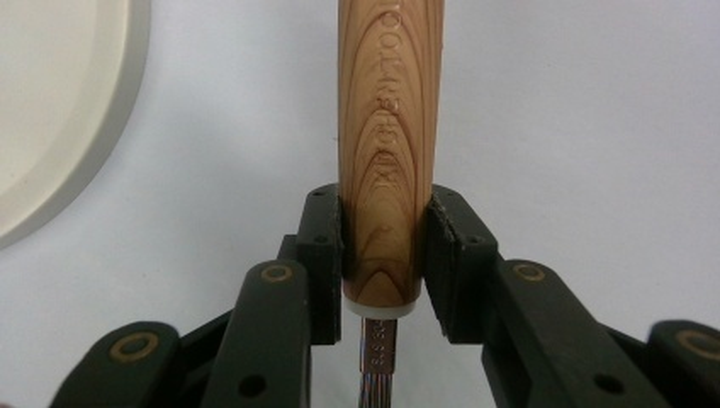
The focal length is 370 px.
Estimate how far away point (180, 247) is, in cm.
14.5
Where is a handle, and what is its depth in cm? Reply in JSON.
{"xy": [391, 29], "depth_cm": 7.8}
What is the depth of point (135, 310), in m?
0.147
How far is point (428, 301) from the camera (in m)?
0.147
